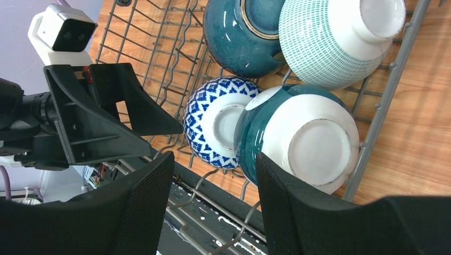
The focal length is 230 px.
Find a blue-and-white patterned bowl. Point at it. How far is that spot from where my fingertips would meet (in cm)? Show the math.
Where the fingertips would meet: at (214, 156), depth ≈ 14.9 cm
Blue-and-white patterned bowl: at (219, 99), depth ≈ 23.9 cm
Ahead = object depth − fingertip depth = 23.9 − 14.9 = 9.0 cm
Right of the fingertips ≈ 0.2 cm
Down from the fingertips ≈ -4.7 cm
Total distance = √(ahead² + right² + down²) = √(9.0² + 0.2² + (-4.7)²) = 10.2 cm
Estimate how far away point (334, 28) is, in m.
0.180
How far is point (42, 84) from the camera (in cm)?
67.0
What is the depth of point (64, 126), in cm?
21.8
